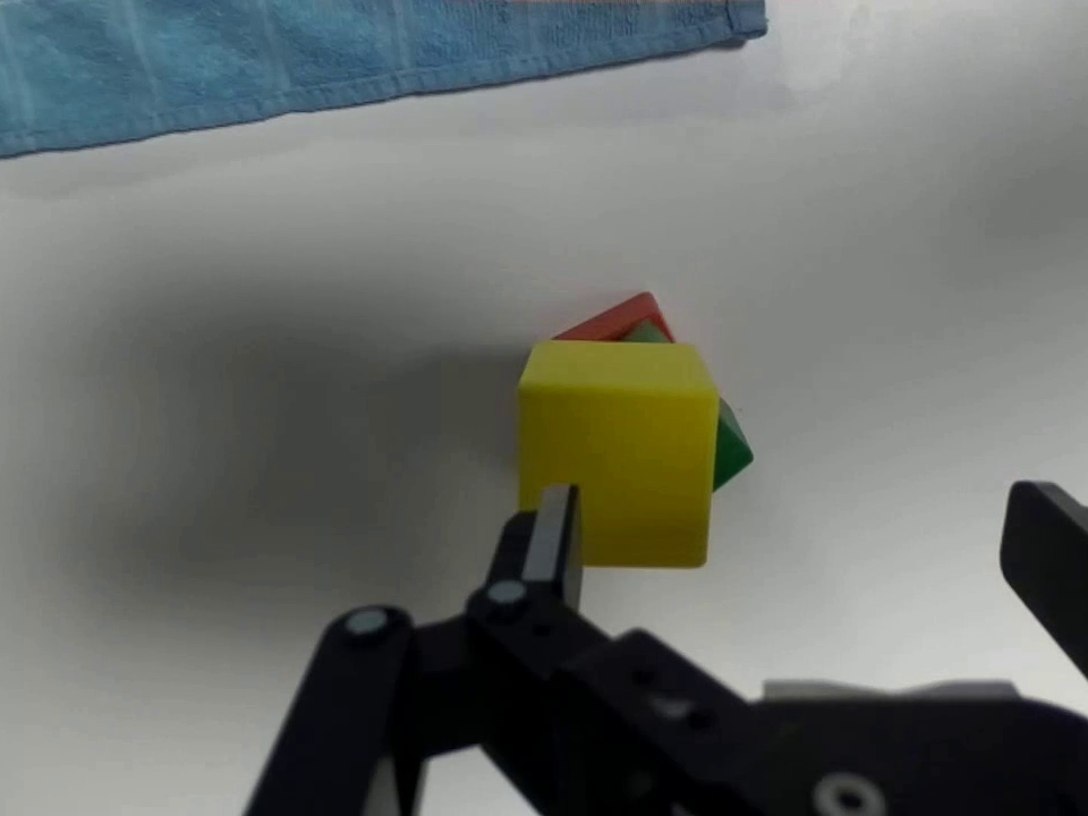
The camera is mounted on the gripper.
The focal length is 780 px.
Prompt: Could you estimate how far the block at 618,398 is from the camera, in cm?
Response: 18.6

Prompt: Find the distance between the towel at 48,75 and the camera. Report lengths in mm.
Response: 298

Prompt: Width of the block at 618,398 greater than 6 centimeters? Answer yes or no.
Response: No.

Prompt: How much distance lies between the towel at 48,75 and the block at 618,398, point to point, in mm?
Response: 277

